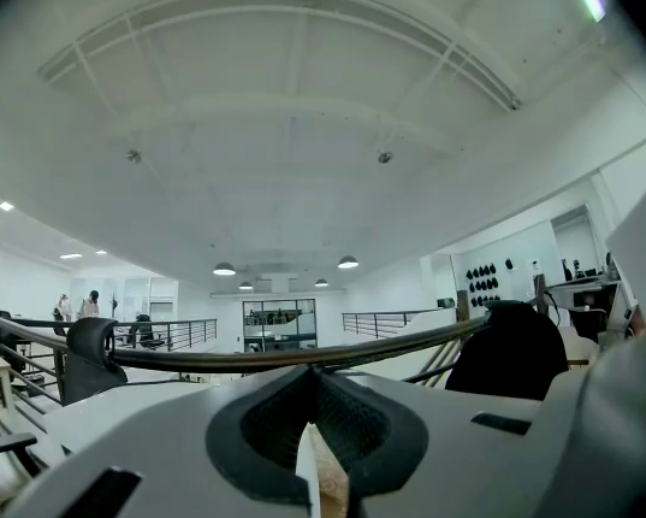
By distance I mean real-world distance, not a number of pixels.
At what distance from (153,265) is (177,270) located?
94.0cm

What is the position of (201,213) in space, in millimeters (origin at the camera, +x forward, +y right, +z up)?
(3334, -2535, 1007)

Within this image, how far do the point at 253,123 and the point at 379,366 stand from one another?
3599mm

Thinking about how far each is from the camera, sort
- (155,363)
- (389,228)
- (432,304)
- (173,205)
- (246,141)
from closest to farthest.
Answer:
(155,363)
(246,141)
(173,205)
(432,304)
(389,228)

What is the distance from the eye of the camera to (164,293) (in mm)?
4146

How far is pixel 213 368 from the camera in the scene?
0.563 meters

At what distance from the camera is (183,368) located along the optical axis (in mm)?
527

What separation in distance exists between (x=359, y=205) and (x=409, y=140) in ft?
5.606

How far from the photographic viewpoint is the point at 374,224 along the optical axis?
15.524 ft

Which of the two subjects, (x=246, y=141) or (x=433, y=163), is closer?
(x=246, y=141)

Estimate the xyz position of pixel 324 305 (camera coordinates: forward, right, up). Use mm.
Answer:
(7641, 67, -1992)

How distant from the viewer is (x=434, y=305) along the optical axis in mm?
3739

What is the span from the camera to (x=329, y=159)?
2.816m

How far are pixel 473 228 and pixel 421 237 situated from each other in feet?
3.821

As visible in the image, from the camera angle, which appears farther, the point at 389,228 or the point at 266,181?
the point at 389,228

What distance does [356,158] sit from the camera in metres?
2.836

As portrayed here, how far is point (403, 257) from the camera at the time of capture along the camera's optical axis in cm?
429.2
